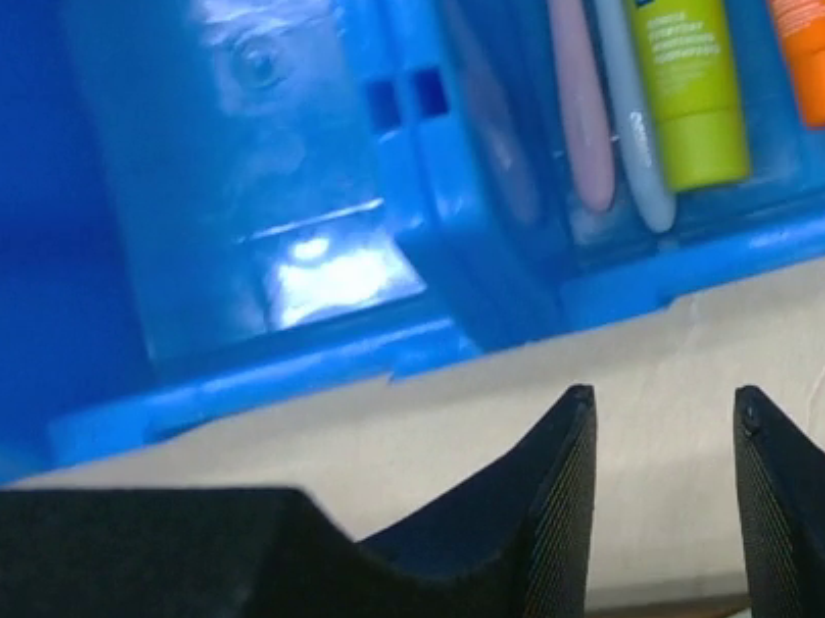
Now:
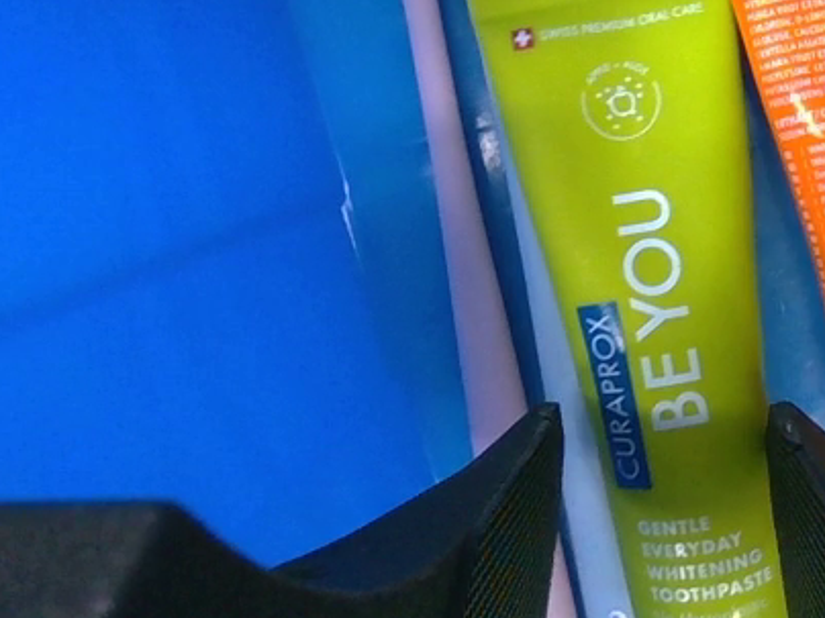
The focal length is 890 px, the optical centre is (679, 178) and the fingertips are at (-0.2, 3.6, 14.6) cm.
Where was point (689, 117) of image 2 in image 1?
out of view
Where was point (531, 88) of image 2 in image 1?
out of view
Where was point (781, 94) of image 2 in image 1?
out of view
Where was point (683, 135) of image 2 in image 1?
out of view
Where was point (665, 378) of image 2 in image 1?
out of view
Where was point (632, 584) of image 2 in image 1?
[639, 61]
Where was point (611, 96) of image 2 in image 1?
out of view
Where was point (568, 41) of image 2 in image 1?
out of view
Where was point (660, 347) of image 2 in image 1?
out of view
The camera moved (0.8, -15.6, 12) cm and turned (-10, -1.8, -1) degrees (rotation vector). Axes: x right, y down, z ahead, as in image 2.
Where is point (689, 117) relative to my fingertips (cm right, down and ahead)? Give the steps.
In image 1: out of view, so can't triangulate
Depth by eye ≈ 14.0 cm
Right of the camera = (x − centre x) × depth ÷ focal length = (689 − 679) × 14.0 ÷ 890 = 0.2 cm
Down from the camera = (y − centre y) × depth ÷ focal length = (117 − 178) × 14.0 ÷ 890 = -1.0 cm
Offset = (right, down, depth) − fingertips = (0.2, -1.0, 14.0) − (-0.2, 3.6, 14.6) = (0.4, -4.6, -0.6) cm
Between the fingers? no
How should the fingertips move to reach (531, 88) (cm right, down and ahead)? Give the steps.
In image 1: out of view, so can't triangulate
Depth by eye ≈ 14.0 cm
Right of the camera = (x − centre x) × depth ÷ focal length = (531 − 679) × 14.0 ÷ 890 = -2.3 cm
Down from the camera = (y − centre y) × depth ÷ focal length = (88 − 178) × 14.0 ÷ 890 = -1.4 cm
Offset = (right, down, depth) − fingertips = (-2.3, -1.4, 14.0) − (-0.2, 3.6, 14.6) = (-2.1, -5.0, -0.6) cm
Between the fingers? no
